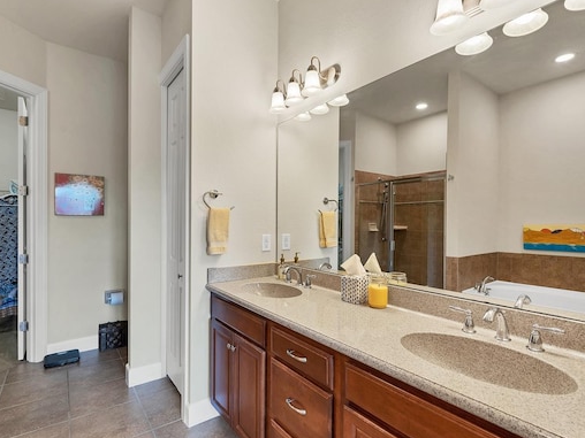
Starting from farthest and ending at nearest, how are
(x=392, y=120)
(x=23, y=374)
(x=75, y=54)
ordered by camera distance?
1. (x=75, y=54)
2. (x=23, y=374)
3. (x=392, y=120)

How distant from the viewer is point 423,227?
151 centimetres

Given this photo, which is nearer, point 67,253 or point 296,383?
point 296,383

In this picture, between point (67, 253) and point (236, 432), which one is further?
point (67, 253)

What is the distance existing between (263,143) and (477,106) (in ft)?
4.63

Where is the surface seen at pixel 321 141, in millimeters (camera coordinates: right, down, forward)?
(203, -531, 2129)

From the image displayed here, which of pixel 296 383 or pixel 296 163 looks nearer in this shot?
pixel 296 383

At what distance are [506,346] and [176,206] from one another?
86.0 inches

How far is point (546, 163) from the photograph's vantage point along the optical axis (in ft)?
3.68

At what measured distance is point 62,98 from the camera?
116 inches

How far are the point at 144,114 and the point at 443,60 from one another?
2.22m

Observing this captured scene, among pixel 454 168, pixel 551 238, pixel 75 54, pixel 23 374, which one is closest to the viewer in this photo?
pixel 551 238

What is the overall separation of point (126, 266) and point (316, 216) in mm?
2323

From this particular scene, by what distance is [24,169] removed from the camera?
2.81 metres

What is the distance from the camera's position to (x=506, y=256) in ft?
4.05

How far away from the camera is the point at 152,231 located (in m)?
2.57

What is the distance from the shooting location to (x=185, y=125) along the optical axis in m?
2.08

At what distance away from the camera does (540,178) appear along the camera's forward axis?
1135mm

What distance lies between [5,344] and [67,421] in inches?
73.6

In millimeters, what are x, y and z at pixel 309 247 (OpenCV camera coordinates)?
(119, 208, 2194)

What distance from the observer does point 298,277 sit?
6.81 feet

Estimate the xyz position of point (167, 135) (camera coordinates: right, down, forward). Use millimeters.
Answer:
(-1050, -704, 2578)

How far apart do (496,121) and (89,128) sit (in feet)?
11.3
